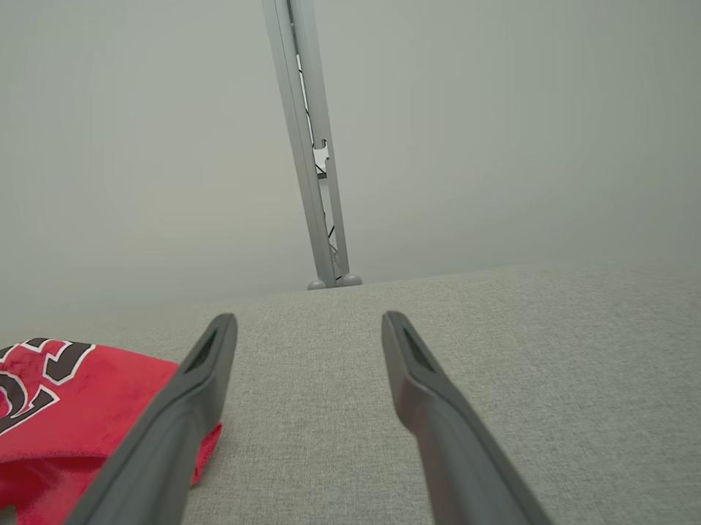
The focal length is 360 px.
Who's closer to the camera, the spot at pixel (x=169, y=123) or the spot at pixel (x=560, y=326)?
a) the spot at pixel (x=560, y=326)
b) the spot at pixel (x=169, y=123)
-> a
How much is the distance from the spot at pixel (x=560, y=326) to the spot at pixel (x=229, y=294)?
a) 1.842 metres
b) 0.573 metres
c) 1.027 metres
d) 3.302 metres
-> b
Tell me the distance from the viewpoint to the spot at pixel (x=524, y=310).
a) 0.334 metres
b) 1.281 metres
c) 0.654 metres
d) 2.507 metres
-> a
